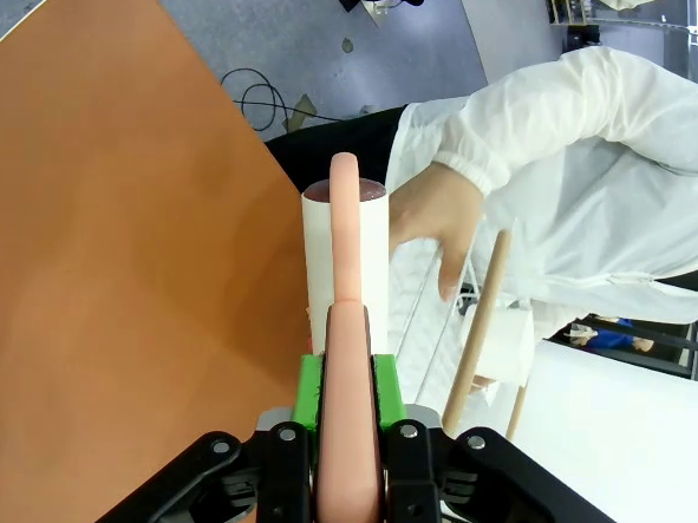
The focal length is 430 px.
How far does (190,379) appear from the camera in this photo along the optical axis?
1.518 ft

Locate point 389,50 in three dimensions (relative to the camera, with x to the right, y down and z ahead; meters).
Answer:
(0.208, -1.086, 2.017)

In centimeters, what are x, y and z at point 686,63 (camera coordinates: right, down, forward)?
(373.4, -220.0, 328.9)

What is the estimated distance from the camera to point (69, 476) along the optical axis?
0.337 metres

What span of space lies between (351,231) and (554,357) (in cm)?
181.8

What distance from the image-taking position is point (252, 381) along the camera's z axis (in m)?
0.546

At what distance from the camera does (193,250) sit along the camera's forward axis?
0.446 m

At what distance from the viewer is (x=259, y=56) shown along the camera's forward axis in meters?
1.377

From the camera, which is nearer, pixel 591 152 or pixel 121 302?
pixel 121 302

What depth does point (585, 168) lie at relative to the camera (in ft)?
1.837

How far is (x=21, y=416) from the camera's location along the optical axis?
11.67 inches

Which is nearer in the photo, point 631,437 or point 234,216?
point 234,216

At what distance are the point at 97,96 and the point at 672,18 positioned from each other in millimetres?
5085

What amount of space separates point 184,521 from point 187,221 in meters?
0.393

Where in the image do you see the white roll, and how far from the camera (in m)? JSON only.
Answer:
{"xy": [374, 260], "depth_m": 0.182}

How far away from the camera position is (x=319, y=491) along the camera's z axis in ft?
0.306

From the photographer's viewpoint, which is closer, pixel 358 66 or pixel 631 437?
pixel 631 437

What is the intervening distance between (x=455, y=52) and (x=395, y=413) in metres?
3.035
